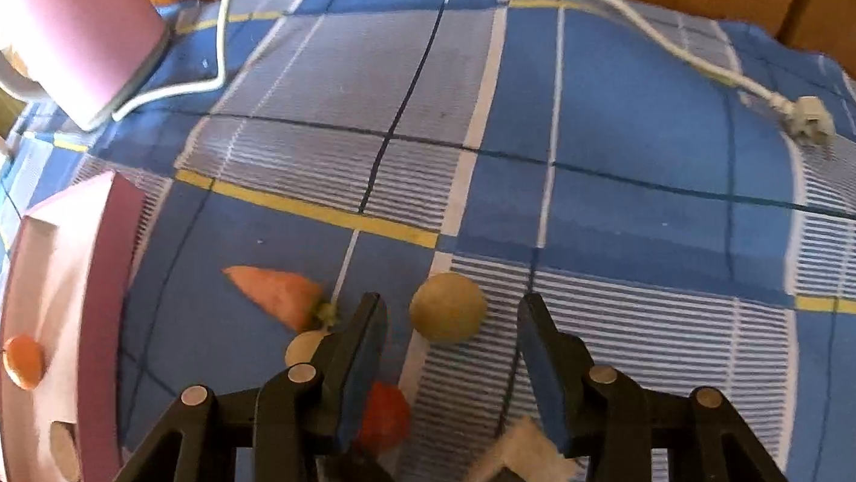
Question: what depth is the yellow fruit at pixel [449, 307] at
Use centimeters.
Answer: 12.1 cm

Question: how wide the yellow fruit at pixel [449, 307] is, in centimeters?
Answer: 2.6 cm

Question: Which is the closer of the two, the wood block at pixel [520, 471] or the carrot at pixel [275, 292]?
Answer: the wood block

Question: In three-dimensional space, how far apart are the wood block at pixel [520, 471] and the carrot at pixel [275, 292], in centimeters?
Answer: 10.6 cm

